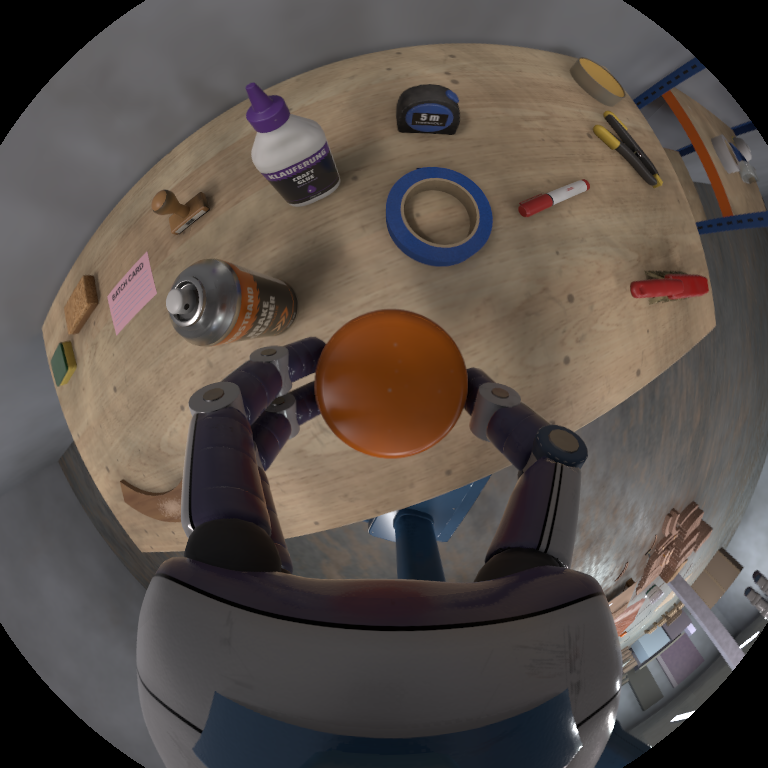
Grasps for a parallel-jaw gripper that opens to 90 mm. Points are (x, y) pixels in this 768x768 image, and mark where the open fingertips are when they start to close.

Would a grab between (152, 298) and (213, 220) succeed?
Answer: No

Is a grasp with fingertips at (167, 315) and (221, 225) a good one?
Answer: No

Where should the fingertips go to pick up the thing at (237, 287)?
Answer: [[190, 258], [229, 347]]

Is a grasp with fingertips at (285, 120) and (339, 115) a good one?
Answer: No

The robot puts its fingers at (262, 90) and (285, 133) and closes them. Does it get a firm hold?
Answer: Yes

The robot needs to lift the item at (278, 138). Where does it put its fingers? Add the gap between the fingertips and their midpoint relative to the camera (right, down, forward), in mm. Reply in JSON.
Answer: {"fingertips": [[242, 133], [291, 92]], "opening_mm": 47, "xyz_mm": [-81, -189, 108]}

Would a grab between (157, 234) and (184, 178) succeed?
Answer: Yes

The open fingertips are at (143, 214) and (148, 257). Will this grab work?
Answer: No

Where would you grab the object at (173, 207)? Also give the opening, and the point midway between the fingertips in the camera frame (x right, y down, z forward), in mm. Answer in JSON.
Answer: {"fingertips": [[167, 229], [179, 184]], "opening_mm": 61, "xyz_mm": [-251, -211, 205]}

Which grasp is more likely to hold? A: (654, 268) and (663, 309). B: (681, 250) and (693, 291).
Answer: A

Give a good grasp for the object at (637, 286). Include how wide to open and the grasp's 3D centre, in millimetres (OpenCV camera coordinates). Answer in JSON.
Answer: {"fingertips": [[664, 268], [669, 305]], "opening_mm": 56, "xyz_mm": [412, -142, 222]}

